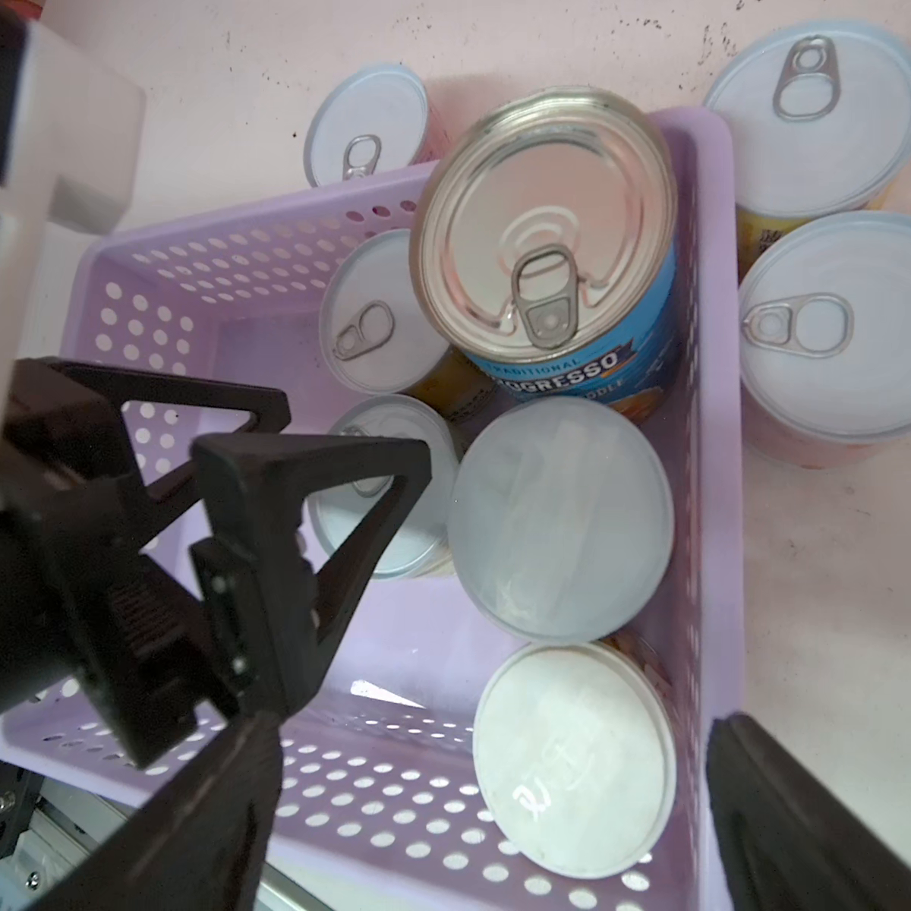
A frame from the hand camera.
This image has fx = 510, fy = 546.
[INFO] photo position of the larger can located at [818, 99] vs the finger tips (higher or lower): higher
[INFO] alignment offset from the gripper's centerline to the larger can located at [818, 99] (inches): 5 to the right, then 4 up
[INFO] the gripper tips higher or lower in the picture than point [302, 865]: higher
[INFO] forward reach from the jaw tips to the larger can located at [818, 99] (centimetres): 16
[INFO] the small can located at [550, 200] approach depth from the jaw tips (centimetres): 12
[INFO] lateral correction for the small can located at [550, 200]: right
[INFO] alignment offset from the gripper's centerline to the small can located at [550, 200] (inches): 1 to the right, then 3 up
